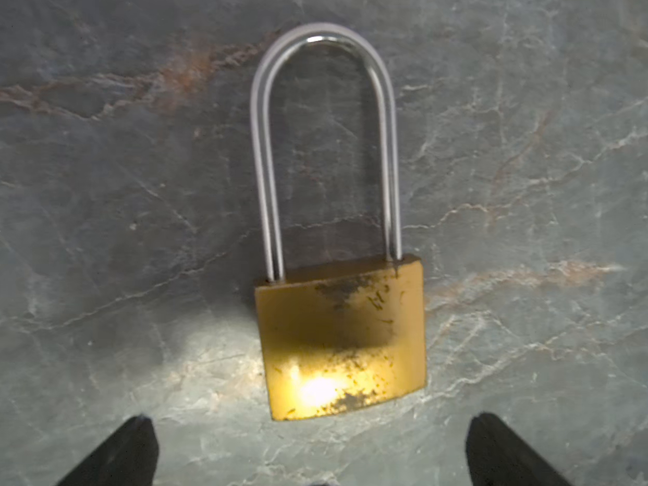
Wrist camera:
### In the real world, how wide is the brass padlock (cm)? A rough figure will do.
5 centimeters

### Tell me the distance from the camera to the brass padlock. Use cm. A rough figure will do.
11 centimeters

### what depth is the shackle at
Use cm. A rough figure will do.
11 centimeters

